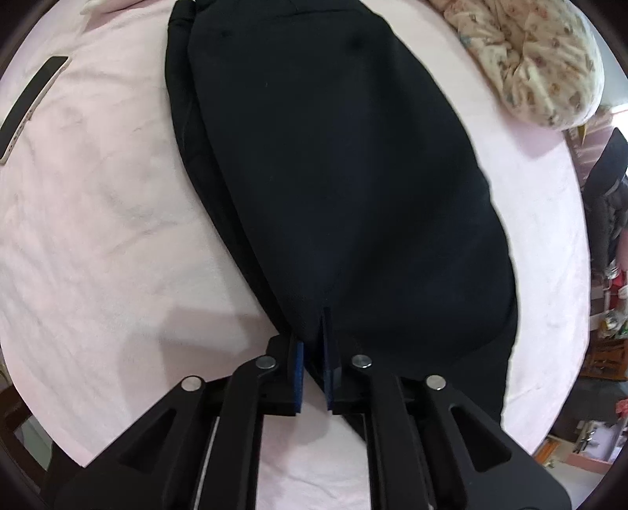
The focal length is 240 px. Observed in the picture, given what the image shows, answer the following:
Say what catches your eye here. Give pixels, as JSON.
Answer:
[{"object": "pillow", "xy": [537, 58]}, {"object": "bed", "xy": [98, 235]}]

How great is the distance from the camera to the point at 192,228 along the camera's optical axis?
0.132 m

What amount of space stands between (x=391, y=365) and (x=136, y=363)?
17.7 centimetres

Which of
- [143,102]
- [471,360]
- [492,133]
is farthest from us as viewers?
[492,133]

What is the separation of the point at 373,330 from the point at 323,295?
0.044m

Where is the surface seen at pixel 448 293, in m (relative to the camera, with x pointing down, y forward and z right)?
(0.027, 0.156, 0.099)

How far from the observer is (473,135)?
216 millimetres

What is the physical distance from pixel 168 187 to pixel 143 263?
0.050 m

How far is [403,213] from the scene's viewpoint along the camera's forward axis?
0.483 feet

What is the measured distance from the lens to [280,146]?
0.129 metres

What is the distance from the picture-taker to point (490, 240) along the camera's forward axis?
0.171 metres

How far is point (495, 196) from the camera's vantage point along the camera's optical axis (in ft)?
0.735

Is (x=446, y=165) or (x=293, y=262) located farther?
(x=446, y=165)

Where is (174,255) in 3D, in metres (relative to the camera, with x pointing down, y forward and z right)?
(-0.001, 0.127, -0.084)

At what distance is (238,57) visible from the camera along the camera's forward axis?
0.393ft

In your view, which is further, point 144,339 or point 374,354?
point 374,354

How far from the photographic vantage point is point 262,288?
13.7 cm

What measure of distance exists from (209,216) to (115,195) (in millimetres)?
71
